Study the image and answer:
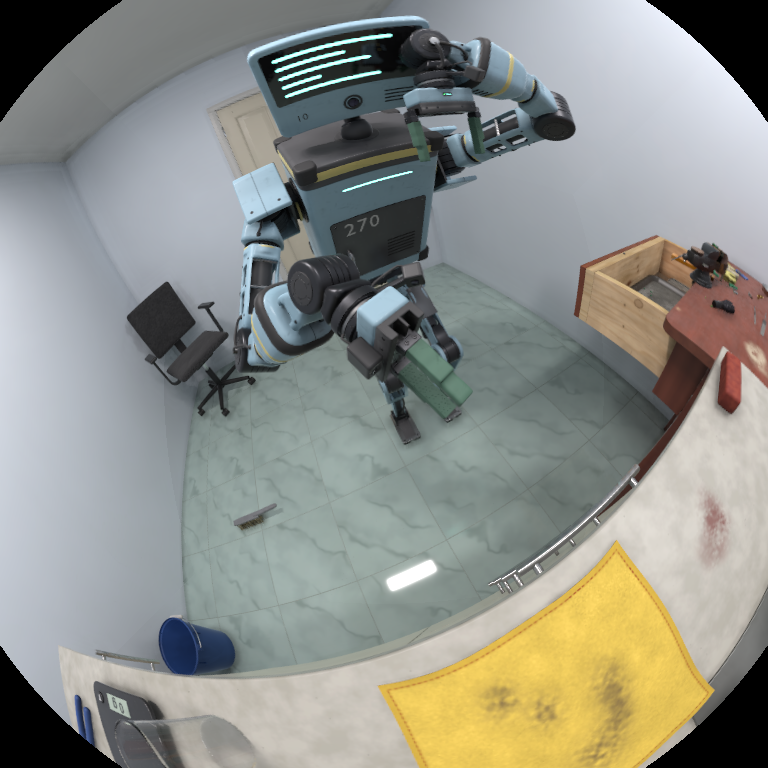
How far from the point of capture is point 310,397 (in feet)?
5.553

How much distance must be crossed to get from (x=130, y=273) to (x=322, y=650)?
106.58 inches

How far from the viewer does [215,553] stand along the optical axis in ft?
3.550

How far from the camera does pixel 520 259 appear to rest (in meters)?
1.540

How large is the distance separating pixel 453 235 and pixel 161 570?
3078mm

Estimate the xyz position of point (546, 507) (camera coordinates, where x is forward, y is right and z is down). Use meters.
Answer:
(0.896, 0.637, 0.484)

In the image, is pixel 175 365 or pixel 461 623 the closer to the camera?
pixel 461 623

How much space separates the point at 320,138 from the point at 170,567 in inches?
74.85

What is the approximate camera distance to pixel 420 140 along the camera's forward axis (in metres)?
0.323

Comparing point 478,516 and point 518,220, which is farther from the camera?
point 518,220

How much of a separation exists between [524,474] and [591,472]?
1.020 feet

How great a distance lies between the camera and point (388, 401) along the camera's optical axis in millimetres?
1041

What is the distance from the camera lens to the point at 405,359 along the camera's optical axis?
330 millimetres

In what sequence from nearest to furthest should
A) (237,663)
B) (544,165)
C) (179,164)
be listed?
(237,663) < (544,165) < (179,164)

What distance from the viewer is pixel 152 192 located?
1.190 meters

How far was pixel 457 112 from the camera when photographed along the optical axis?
0.302m

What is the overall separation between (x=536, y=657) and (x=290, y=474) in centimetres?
139.5

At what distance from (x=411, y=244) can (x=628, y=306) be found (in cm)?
61.8

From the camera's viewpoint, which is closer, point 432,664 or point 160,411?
point 432,664

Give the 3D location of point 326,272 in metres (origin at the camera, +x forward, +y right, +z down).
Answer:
(0.293, -0.065, -0.125)

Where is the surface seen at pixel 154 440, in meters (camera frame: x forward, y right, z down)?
(1.365, -1.491, 0.367)

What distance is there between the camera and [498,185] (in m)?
1.314

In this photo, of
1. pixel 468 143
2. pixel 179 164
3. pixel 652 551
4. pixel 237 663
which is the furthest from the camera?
pixel 179 164
